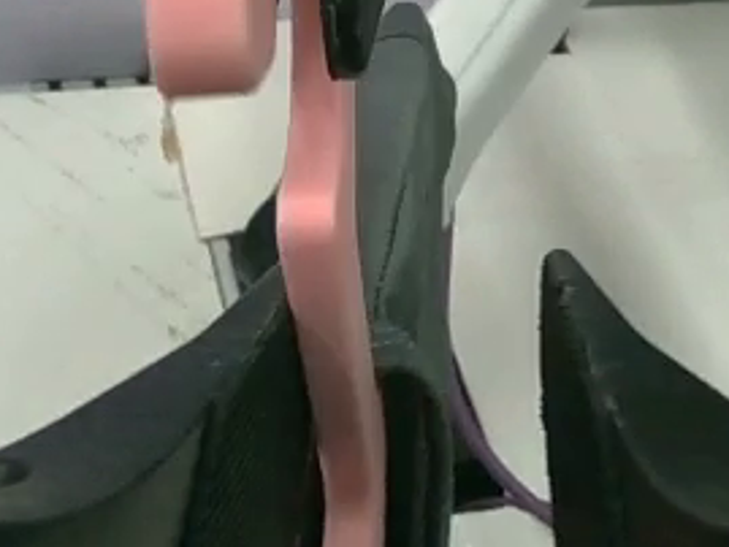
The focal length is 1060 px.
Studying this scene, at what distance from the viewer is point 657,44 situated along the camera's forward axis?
0.87m

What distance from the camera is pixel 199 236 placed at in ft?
2.20

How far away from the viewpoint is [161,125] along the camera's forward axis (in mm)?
722

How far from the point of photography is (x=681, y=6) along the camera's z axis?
0.91 m

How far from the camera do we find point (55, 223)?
65.8 cm

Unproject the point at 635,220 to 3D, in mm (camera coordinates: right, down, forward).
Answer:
(192, -37, 735)

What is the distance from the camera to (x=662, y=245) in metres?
0.73

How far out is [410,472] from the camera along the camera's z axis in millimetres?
148

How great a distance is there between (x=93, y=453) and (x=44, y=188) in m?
0.62

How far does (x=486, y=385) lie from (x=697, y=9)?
471 millimetres

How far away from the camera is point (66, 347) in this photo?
608 mm

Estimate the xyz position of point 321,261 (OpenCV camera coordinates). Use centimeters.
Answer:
(-0.5, -0.2, 12.5)

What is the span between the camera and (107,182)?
2.243 ft

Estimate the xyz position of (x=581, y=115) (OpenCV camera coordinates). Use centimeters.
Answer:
(16.7, -12.2, 79.5)
